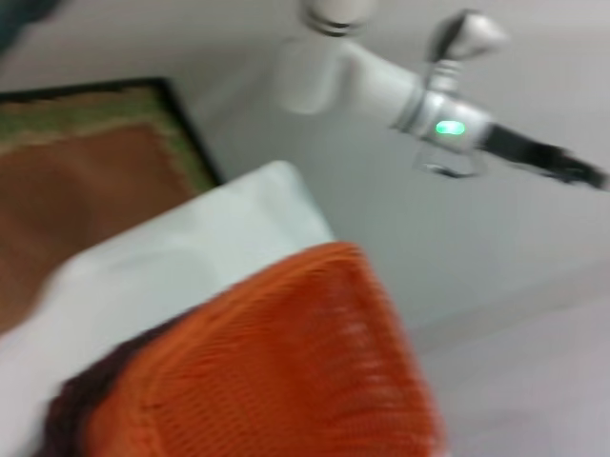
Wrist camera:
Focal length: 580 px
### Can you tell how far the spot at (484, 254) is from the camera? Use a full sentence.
The depth of the spot at (484, 254) is 1.23 m.

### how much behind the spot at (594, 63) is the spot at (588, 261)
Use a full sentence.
How much farther the spot at (588, 261) is than the spot at (594, 63) from the camera: 0.20 m.

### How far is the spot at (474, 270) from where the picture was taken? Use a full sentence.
The range from the camera to the spot at (474, 270) is 1.26 m.

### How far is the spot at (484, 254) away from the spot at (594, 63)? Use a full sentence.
Taking depth into account, the spot at (484, 254) and the spot at (594, 63) are 0.42 m apart.

